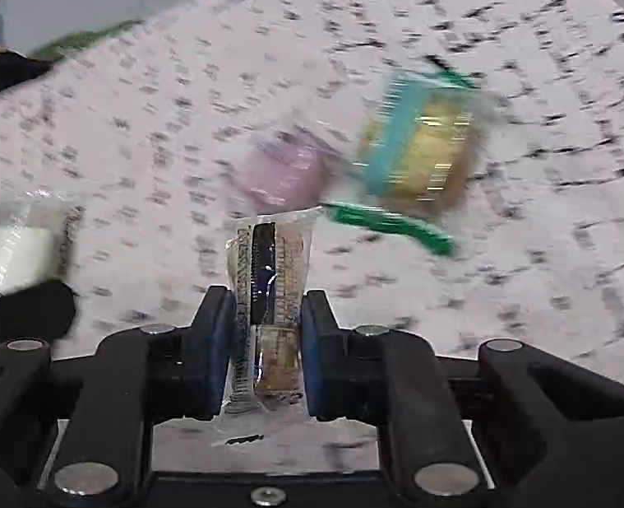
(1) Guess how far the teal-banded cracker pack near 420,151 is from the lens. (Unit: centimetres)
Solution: Depth: 25.0 centimetres.
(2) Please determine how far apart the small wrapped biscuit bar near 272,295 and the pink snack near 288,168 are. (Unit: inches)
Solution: They're about 5.9 inches apart.
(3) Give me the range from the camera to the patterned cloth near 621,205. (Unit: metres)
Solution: 0.233 metres.
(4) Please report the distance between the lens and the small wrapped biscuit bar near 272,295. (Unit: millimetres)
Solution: Roughly 131 millimetres.
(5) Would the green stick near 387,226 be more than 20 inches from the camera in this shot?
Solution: no
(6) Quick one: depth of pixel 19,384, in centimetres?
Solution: Roughly 7.8 centimetres.
